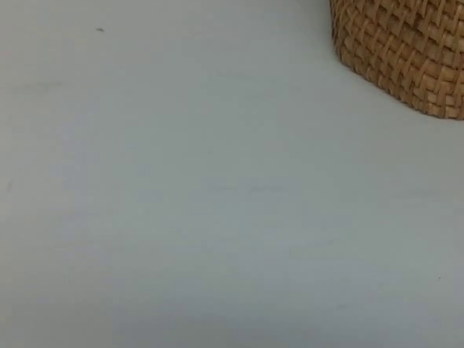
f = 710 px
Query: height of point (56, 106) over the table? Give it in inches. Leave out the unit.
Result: 0.0
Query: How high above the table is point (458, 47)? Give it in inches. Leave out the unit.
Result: 1.6
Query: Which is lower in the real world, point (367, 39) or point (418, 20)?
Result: point (367, 39)
